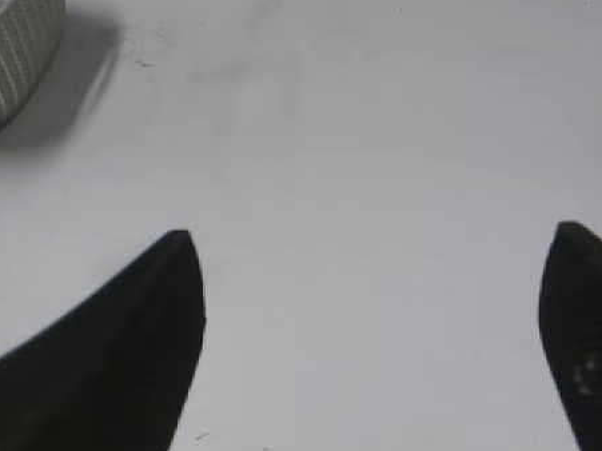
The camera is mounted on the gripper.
### With respect to the gripper, is the basket at <4, 48> located on the left or on the right?
Left

### How far forward must the end effector still travel before its fingertips draw even with the basket at <4, 48>? No need to be exact.
272 mm

